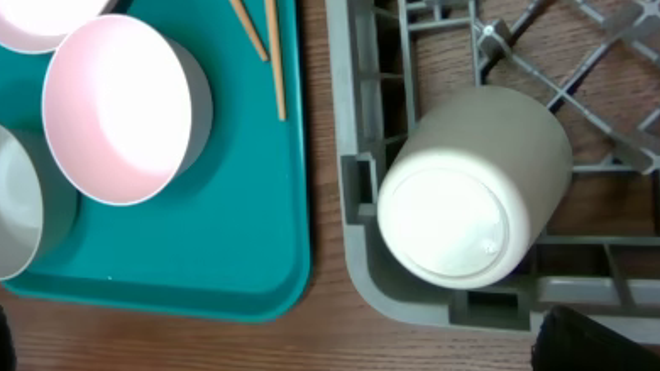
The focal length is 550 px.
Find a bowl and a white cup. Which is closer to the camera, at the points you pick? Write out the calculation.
Bowl: pixel (127, 95), depth ≈ 38.7 cm
White cup: pixel (476, 178), depth ≈ 19.4 cm
Depths: 19.4 < 38.7
Closer: white cup
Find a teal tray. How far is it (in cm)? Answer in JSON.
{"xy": [198, 253], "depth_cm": 38.3}
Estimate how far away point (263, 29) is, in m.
0.347
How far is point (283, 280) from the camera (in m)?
0.356
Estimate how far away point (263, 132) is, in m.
0.354
